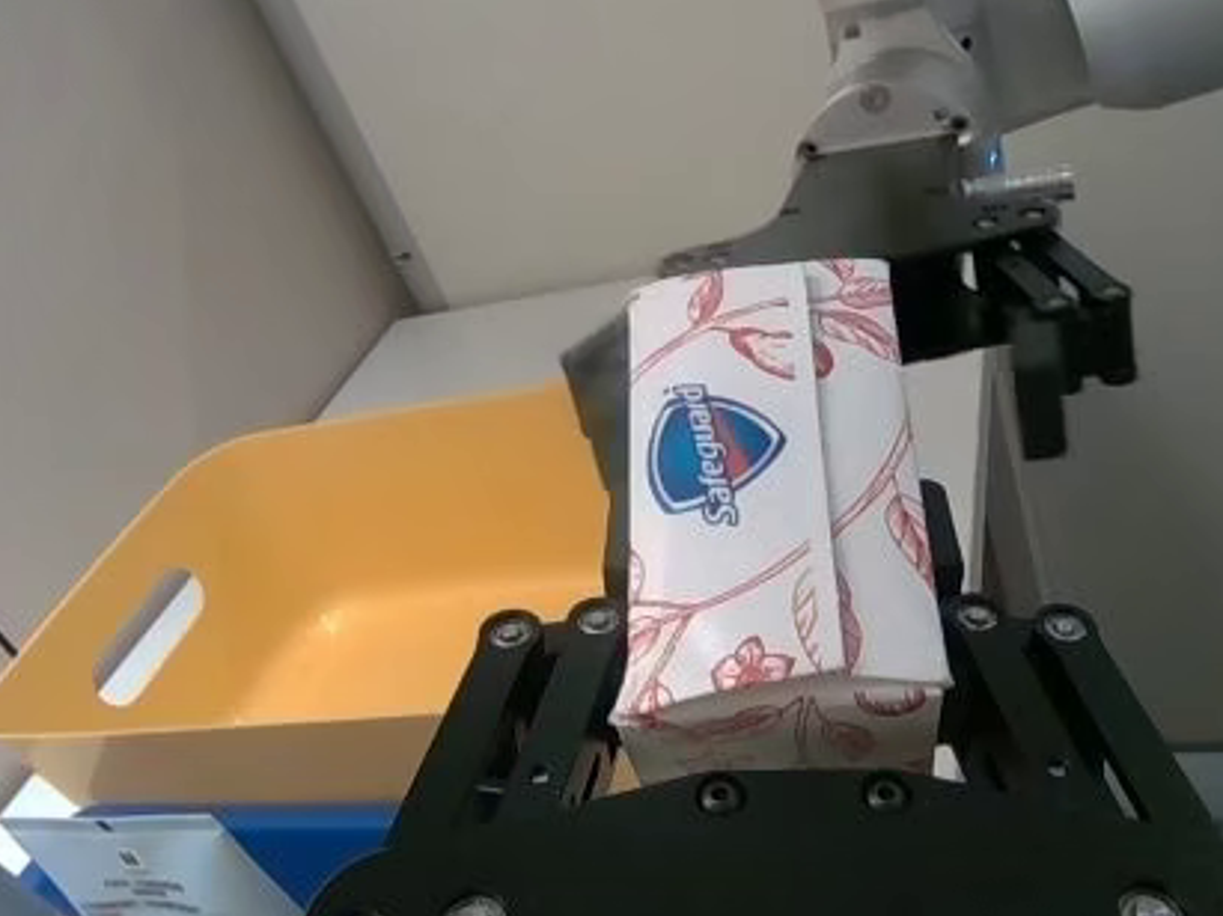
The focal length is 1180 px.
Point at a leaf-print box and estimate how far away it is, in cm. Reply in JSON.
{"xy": [784, 626], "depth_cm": 14.1}
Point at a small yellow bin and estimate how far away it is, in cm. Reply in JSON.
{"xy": [349, 545], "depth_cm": 56.1}
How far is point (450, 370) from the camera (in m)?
0.96
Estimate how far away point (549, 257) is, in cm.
100.0
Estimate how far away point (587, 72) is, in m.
0.89
